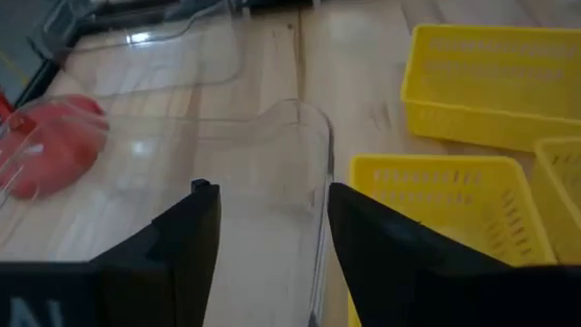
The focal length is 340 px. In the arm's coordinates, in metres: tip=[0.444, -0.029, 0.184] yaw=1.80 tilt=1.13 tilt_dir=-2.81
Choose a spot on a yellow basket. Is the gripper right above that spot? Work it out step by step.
Yellow basket: at (491, 83)
Spot straight below the gripper: below the image
Gap right in the image ~ 0.210 m
Gap up in the image ~ 0.222 m
Image right, in the arm's axes = (cos(yaw), sin(yaw)) = (cos(1.80), sin(1.80)) = (-0.227, 0.974)
Image up, in the arm's axes = (-sin(yaw), cos(yaw)) = (-0.974, -0.227)
Move = gap right * image right + gap up * image up = 0.210 * (-0.227, 0.974) + 0.222 * (-0.974, -0.227) = (-0.264, 0.154) m
Goal = tip + move = (0.444, -0.029) + (-0.264, 0.154) = (0.180, 0.125) m
Length of the move = sqrt((-0.264)**2 + 0.154**2) = 0.306 m
Lined up (within 0.02 m)? 0.306 >= 0.02, so no
